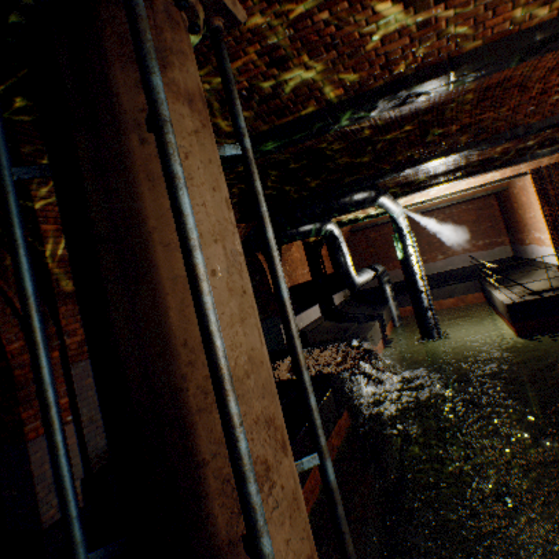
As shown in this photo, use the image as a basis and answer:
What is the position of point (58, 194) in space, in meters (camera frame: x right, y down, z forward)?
(-1.29, -0.50, 2.44)

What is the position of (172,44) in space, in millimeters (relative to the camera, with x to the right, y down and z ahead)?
(-632, -1383, 2430)

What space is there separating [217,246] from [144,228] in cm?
41

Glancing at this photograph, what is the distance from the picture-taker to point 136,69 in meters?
2.24

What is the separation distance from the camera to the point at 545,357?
15.7 metres

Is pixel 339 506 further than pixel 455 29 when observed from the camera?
No

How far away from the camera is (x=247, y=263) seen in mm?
14849

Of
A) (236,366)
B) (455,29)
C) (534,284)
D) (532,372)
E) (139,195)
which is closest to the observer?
(139,195)

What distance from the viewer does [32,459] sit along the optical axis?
18.7ft

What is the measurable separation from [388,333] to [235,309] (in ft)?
65.8

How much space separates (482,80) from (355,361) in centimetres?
913

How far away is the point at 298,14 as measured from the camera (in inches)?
131

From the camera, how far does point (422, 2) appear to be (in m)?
3.49

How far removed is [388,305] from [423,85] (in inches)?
784

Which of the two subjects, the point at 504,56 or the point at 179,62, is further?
the point at 504,56

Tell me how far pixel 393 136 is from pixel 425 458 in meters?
12.9

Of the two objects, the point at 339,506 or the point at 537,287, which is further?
the point at 537,287

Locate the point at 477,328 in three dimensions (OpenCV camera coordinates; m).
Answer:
(10.92, 2.62, 25.64)

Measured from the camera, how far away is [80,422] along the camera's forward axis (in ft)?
20.6

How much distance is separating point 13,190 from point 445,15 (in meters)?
3.69

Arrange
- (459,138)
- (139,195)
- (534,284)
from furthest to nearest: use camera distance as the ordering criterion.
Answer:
(534,284) > (459,138) > (139,195)

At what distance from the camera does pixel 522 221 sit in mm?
21146

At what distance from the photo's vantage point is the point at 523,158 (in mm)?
12951
